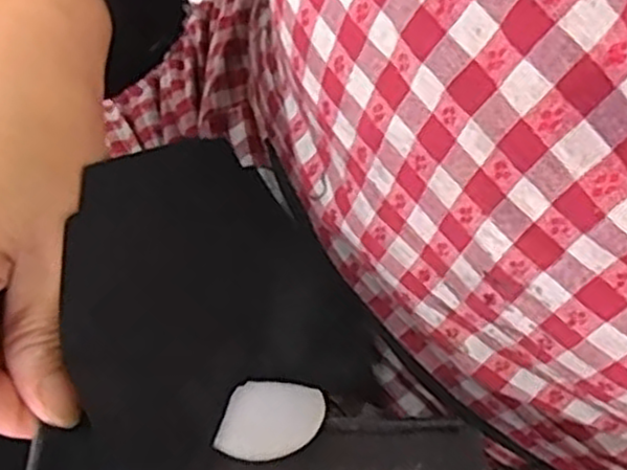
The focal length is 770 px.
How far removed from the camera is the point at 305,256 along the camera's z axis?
31.1 centimetres

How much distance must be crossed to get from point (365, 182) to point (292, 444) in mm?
97

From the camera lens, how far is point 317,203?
26.9 cm

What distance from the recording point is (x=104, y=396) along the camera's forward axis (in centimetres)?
24.4

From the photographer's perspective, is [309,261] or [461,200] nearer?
[461,200]

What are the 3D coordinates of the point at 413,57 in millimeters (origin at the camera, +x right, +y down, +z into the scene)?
(24, -43, 193)

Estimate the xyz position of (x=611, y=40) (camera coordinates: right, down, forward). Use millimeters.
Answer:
(58, -38, 161)

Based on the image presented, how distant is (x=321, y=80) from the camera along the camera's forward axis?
22.7cm

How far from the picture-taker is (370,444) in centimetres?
28.3

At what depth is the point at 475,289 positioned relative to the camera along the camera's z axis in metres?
0.219

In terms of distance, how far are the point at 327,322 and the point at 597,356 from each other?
0.129m

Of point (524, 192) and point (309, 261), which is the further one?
point (309, 261)

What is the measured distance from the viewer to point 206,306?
10.87 inches

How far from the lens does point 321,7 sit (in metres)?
0.214

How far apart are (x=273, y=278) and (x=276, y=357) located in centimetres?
3.1

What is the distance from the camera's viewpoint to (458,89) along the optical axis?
18.7 centimetres

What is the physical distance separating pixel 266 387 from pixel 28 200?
0.356 feet

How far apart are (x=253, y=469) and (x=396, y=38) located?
0.148 meters

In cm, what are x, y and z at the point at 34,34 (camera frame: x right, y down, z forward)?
(-8.8, -6.3, 23.3)

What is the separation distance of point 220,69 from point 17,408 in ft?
0.701
